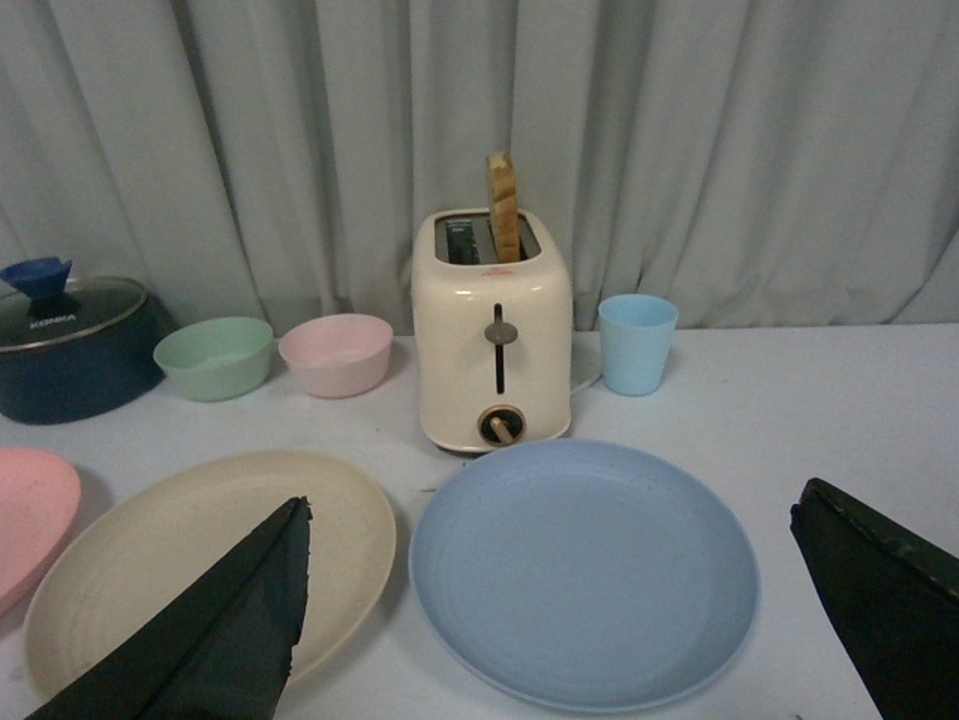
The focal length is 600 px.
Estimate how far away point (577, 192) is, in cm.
61.4
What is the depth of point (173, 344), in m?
0.65
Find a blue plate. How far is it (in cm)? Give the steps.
Pixel: (585, 587)
Endpoints: (432, 499), (737, 652)
Span in the image = sqrt((737 - 432)**2 + (652 - 499)**2) = 341 px
Actual span ~ 21.8 cm
Distance = focal length * actual span / span in the image = 600 * 21.8 / 341 = 38.4 cm
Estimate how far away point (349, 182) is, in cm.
59.9
